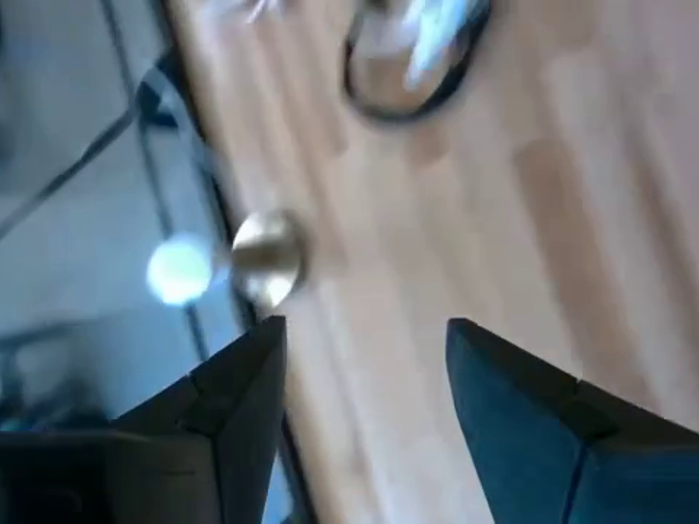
In this image, the depth of pixel (x=50, y=360) is roughly 275.7 cm.
Between pixel (x=519, y=435) and pixel (x=109, y=259), the lens is nearest to pixel (x=519, y=435).
The range from the camera to pixel (x=241, y=156) is 53.7 cm.
